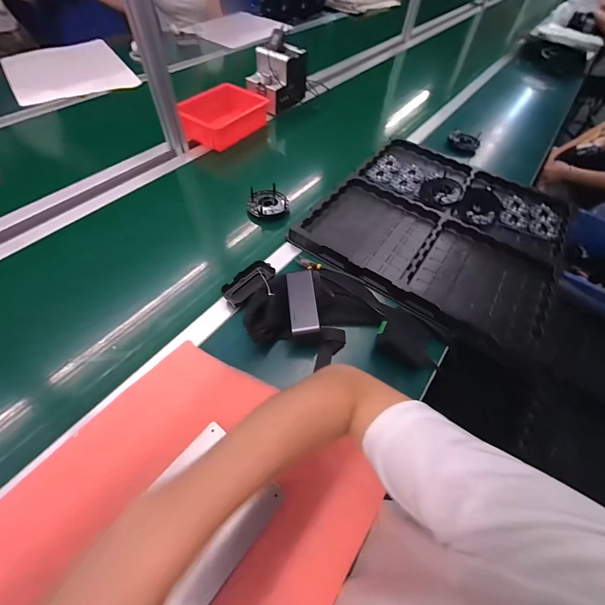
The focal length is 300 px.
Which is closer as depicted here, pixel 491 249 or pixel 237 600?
pixel 237 600

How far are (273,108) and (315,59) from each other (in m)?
1.24

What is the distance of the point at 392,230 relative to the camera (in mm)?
701

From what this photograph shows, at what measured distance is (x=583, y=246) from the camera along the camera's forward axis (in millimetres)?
1088

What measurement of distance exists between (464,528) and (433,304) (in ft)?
1.39

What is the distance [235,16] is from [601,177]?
5.529ft

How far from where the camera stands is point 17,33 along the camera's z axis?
1380 mm

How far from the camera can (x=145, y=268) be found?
1025 millimetres

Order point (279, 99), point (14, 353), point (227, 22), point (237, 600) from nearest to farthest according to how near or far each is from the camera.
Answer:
point (237, 600) → point (14, 353) → point (279, 99) → point (227, 22)

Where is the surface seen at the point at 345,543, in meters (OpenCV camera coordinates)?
(0.054, 0.302, 0.371)

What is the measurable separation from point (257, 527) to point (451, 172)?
96.6 centimetres

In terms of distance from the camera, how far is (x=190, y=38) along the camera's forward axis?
4.296 ft

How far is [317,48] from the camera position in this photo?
5.894 ft

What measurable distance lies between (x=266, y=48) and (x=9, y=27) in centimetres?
136.3

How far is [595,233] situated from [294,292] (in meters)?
1.23

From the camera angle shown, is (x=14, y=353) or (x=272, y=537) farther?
(x=14, y=353)

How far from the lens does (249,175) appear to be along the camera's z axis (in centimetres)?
104.4

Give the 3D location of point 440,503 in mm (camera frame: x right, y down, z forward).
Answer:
(92, 134, 197)

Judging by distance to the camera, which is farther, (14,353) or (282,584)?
(14,353)

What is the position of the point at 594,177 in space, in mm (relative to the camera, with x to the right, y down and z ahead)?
(1063, -455, 1078)

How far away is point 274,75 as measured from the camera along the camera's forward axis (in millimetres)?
927

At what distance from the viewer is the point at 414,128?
1.01 metres

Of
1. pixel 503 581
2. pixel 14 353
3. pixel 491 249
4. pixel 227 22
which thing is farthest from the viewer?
pixel 227 22
